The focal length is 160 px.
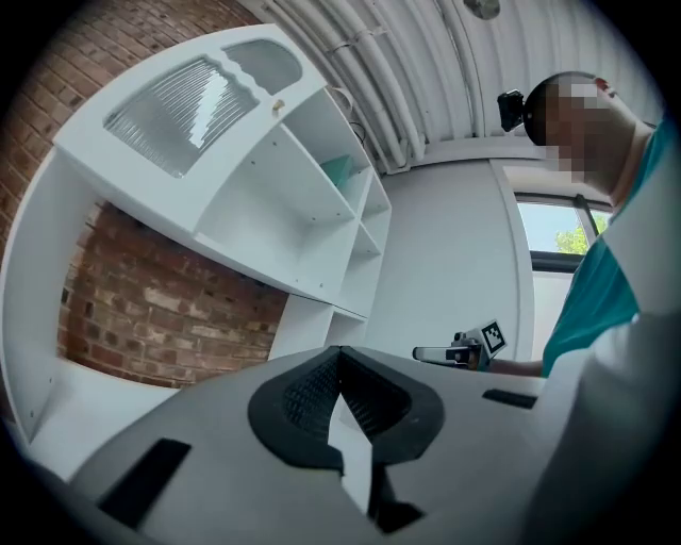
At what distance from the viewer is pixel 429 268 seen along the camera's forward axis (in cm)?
96.6

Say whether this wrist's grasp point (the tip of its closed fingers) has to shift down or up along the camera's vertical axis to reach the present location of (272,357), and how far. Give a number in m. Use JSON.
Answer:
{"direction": "down", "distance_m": 0.275}

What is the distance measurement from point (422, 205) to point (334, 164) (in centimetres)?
88.5

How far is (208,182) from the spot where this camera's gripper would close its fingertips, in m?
0.30

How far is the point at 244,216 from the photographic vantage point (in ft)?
1.53

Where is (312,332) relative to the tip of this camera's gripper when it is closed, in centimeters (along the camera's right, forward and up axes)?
(-9.6, 38.7, -14.7)

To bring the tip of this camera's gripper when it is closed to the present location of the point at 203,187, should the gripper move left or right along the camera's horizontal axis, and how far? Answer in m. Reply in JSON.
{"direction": "left", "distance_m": 0.216}

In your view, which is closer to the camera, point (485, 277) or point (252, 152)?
point (252, 152)

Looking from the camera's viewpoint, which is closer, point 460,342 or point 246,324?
point 460,342

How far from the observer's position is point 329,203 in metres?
0.54

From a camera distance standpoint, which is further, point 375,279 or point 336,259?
point 375,279

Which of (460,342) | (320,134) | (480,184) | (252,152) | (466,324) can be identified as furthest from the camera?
(480,184)

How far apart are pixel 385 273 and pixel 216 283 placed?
1.00 metres

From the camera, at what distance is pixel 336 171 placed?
1.885ft

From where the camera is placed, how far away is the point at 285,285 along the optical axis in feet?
1.28

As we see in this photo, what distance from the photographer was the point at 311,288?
422mm

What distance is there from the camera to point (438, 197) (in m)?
1.10

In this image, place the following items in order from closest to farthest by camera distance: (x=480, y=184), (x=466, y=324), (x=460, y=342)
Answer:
1. (x=460, y=342)
2. (x=466, y=324)
3. (x=480, y=184)

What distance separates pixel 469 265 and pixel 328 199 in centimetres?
91.9

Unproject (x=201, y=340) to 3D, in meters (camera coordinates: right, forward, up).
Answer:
(-0.469, 0.422, -0.236)

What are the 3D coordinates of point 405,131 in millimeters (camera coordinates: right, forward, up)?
(469, 875, 987)

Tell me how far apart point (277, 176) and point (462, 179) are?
1.41m

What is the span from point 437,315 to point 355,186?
829 millimetres

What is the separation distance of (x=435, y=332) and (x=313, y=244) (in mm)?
822

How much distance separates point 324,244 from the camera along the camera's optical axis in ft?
2.00

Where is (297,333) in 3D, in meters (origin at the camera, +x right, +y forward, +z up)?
(-0.146, 0.526, -0.219)

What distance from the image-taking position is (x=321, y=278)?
549mm
